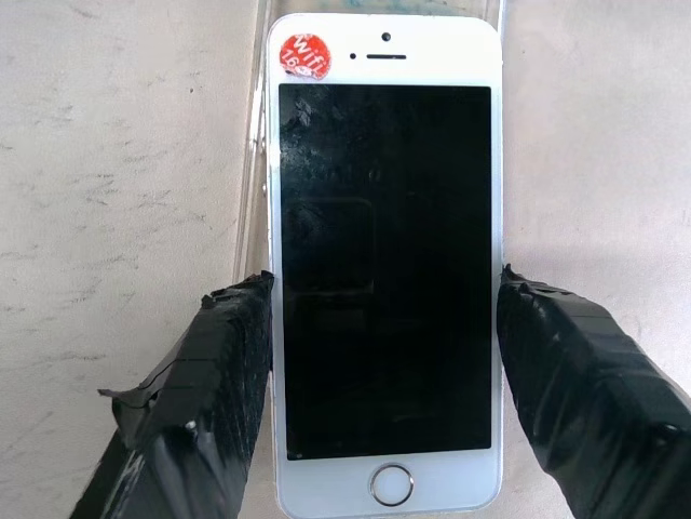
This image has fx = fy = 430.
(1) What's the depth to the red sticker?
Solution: 94 millimeters
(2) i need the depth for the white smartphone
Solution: 96 millimeters
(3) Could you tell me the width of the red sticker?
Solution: 11 millimeters
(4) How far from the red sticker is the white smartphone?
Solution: 50 millimeters
